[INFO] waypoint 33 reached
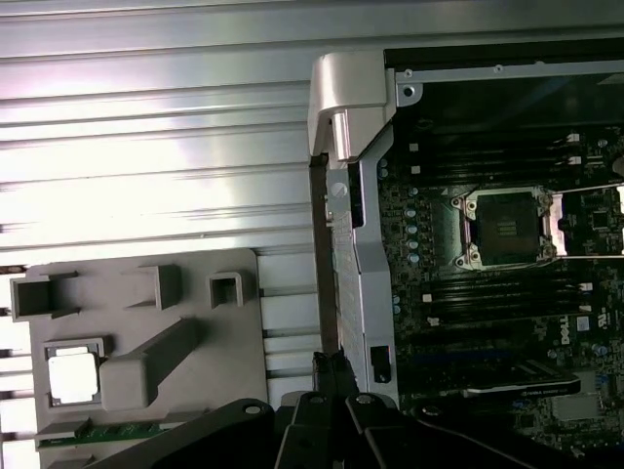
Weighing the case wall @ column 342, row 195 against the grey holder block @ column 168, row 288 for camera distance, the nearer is the case wall.
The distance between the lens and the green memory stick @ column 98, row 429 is 35.2 centimetres.
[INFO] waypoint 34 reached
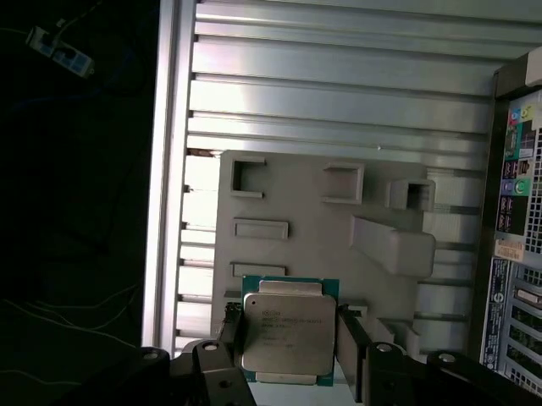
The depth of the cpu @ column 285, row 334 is 15.2 centimetres.
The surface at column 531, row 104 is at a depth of 30.5 centimetres.
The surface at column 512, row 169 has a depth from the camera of 32.3 centimetres.
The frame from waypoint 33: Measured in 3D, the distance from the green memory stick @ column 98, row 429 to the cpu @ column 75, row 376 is 5.4 centimetres.
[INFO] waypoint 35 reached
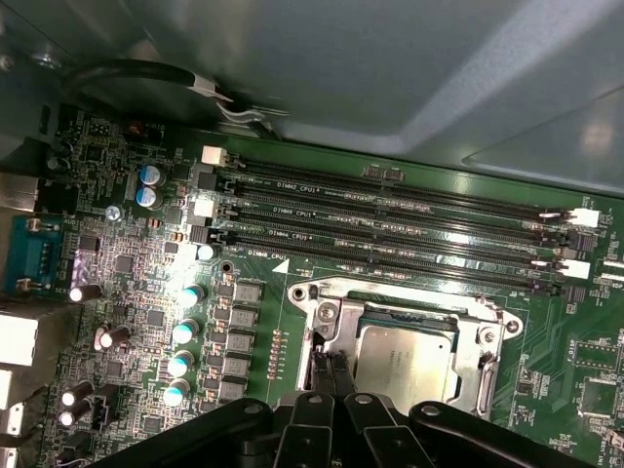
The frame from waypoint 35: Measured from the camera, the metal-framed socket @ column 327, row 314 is 16.2 centimetres away.
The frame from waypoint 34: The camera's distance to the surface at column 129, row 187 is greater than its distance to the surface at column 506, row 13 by 85.7 centimetres.
